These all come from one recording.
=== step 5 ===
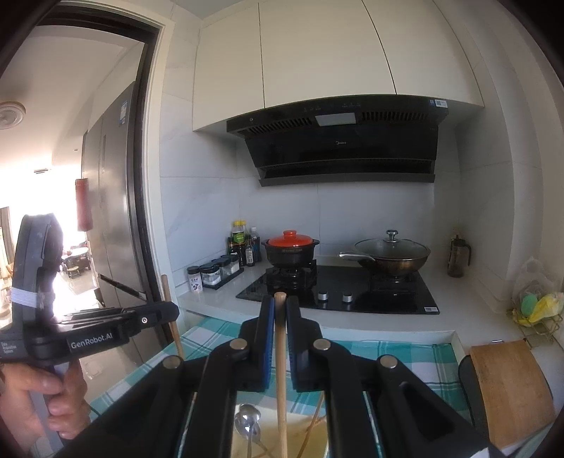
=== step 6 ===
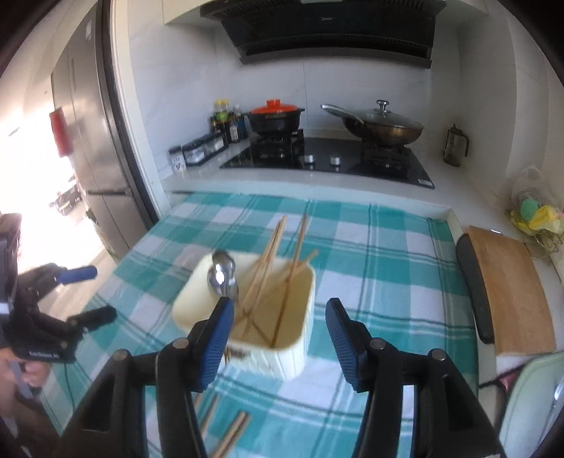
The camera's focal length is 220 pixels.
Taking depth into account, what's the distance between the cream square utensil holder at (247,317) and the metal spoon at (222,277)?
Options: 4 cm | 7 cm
7 cm
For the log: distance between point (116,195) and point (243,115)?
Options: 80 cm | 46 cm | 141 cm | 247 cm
80 cm
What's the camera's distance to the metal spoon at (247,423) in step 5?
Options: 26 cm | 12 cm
26 cm
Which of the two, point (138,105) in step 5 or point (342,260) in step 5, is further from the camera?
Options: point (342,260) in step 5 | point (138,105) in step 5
point (342,260) in step 5
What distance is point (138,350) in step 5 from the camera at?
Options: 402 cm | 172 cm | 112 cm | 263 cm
112 cm
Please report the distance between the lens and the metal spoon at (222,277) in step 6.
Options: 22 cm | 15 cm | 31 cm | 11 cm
31 cm
